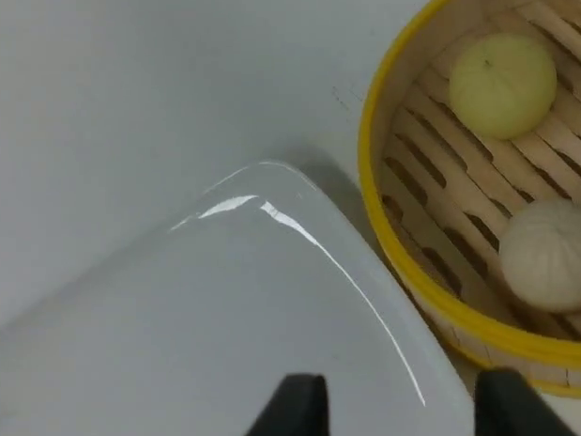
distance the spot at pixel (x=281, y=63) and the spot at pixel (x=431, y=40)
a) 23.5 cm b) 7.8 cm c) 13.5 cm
c
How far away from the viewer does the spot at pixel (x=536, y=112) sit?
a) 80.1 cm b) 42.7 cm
b
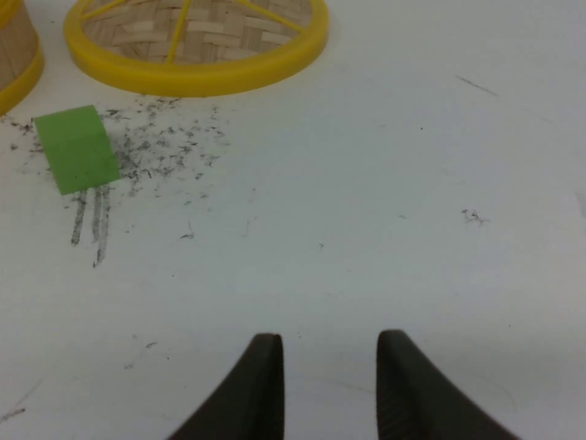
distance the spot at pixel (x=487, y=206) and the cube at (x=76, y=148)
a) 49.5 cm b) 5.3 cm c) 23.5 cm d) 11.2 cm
c
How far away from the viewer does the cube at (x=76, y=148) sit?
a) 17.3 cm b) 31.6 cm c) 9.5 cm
b
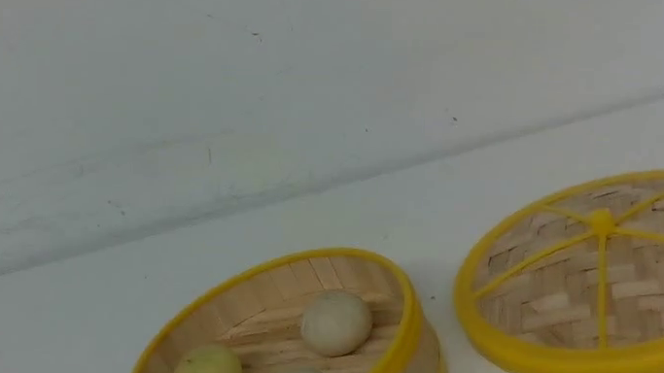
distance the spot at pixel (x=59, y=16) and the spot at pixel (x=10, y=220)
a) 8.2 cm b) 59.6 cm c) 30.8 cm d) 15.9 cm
c
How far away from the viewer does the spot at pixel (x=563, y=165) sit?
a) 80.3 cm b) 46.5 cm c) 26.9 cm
a
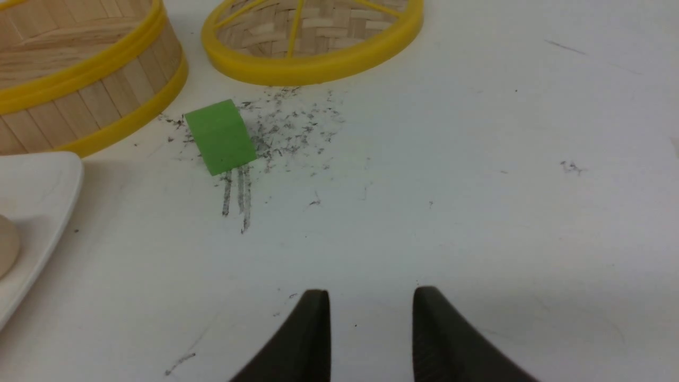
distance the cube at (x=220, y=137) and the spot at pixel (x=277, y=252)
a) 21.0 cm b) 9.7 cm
b
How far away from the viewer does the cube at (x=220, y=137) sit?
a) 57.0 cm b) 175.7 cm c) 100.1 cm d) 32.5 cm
d
